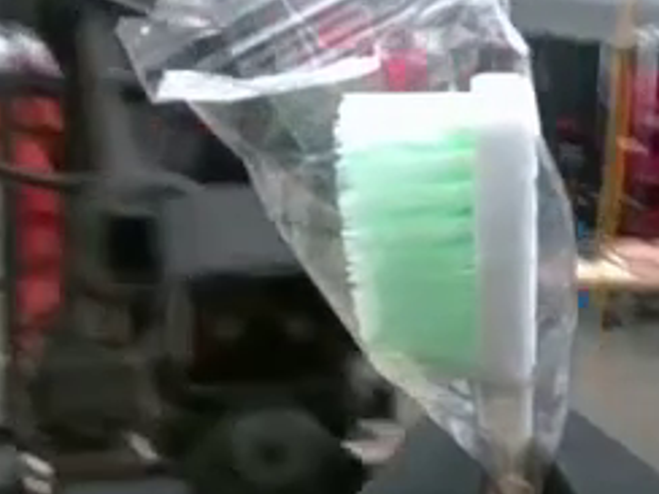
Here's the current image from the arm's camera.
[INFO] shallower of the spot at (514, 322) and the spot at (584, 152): spot at (514, 322)
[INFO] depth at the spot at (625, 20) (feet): 15.8
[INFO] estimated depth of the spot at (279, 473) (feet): 0.8
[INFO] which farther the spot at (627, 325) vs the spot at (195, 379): spot at (627, 325)
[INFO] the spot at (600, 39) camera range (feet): 15.8
